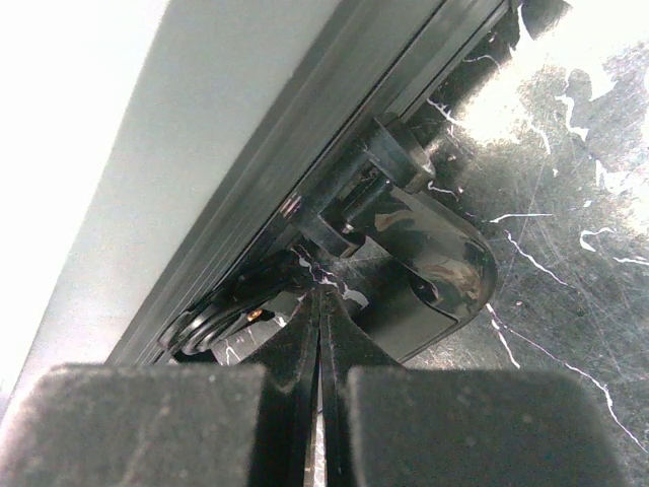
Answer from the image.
quick q: the bright glare seen at (578, 61) farther from cam than the spot at (625, 407)? Yes or no?
=> No.
From the camera, how far is the spot at (273, 169)?
=> 7.1 centimeters.
The spot at (625, 407) from the bright glare seen at (578, 61), distance?
=> 10.7 centimeters.
Can you tell if the spot at (383, 154) is more than 4 centimeters away from the camera? Yes or no?
=> Yes.
